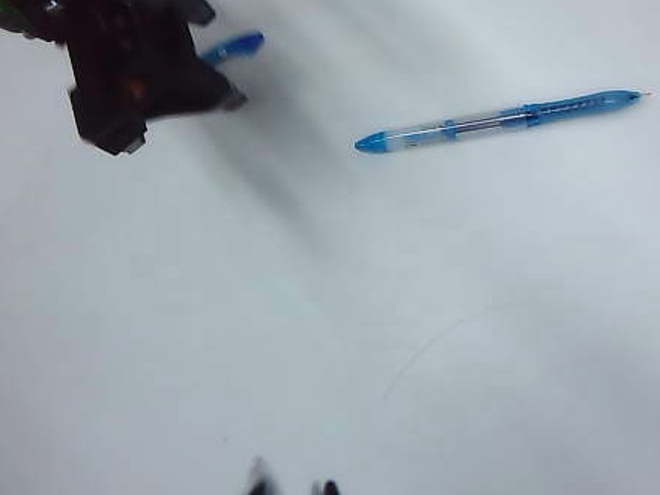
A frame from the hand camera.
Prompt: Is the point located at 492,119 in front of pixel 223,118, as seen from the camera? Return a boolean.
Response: True

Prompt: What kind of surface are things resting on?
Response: A plain, whitish surface

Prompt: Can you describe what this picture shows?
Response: A clear and blue pen lies on a pale surface, with a dark robotic gripper and another blue object near the upper left and the tips of a gripper at the bottom edge.

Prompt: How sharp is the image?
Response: The image is rather soft, with some blur on the dark parts at the upper left and bottom edge.

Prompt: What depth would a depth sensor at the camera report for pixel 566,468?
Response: The estimated depth of pixel 566,468 from the camera is 296mm.

